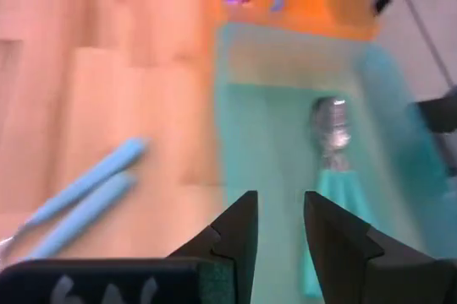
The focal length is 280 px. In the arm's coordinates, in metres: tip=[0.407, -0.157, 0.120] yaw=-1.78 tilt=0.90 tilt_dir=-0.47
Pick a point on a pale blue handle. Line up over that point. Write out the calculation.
Pale blue handle: pixel (107, 194)
Spot straight below the gripper: (222, 252)
Error right in the picture ≈ -0.088 m
Error up in the picture ≈ 0.034 m
Picture right, in the arm's axes = (cos(yaw), sin(yaw)) = (cos(-1.78), sin(-1.78)) = (-0.208, -0.978)
Picture up, in the arm's axes = (-sin(yaw), cos(yaw)) = (0.978, -0.208)
Move = error right · picture right + error up · picture up = -0.088 · (-0.208, -0.978) + 0.034 · (0.978, -0.208) = (0.052, 0.079) m
Target = tip + move = (0.407, -0.157) + (0.052, 0.079) = (0.459, -0.078) m
Length of the move = √(0.052² + 0.079²) = 0.095 m
Already lined up (within 0.02 m)? 0.095 ≥ 0.02, so no
